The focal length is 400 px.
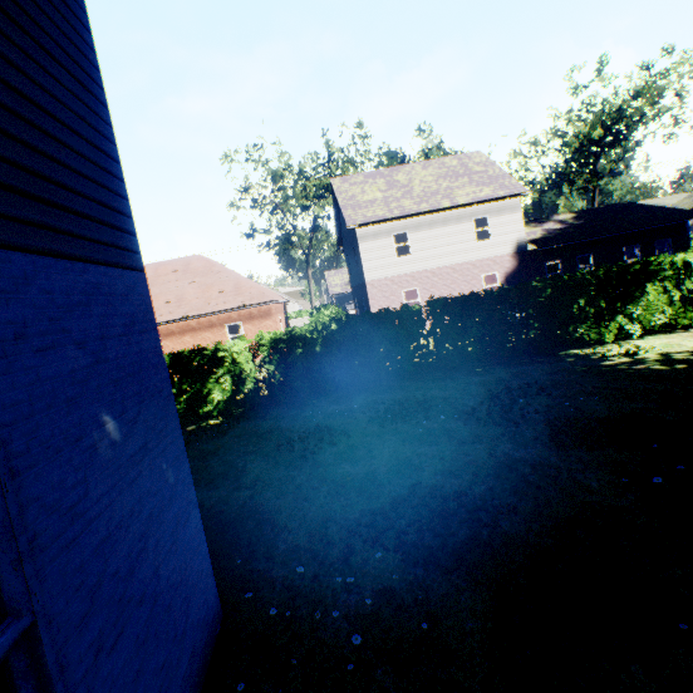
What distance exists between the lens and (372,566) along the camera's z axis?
4.51 m

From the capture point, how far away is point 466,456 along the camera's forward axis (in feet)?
22.1

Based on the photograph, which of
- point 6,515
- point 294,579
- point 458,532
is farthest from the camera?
point 458,532

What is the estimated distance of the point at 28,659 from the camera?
5.88ft

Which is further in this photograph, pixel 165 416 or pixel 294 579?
pixel 294 579

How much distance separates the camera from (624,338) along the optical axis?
1232 centimetres

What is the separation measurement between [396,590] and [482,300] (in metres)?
10.3

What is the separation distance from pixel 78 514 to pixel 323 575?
3.02 m

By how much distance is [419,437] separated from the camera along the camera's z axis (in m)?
7.87

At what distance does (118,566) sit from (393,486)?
4288mm

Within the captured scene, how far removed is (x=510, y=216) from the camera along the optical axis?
24.8m

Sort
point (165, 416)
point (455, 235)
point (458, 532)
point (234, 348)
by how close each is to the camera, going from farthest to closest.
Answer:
point (455, 235)
point (234, 348)
point (458, 532)
point (165, 416)

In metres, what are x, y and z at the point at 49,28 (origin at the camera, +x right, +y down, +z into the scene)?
(-2.17, -2.33, 2.71)

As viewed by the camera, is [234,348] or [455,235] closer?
[234,348]

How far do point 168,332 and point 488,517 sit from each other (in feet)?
75.1

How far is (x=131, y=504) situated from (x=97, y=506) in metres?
0.40

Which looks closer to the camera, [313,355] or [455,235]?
[313,355]

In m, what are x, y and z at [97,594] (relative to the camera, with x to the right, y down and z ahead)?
(-1.41, 1.39, 2.27)

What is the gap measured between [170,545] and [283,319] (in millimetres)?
26285

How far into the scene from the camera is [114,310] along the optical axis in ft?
9.79

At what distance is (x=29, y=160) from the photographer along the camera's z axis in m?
2.26

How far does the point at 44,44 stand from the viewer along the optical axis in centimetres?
261

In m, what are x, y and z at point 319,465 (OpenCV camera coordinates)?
(-0.50, 2.13, 7.40)
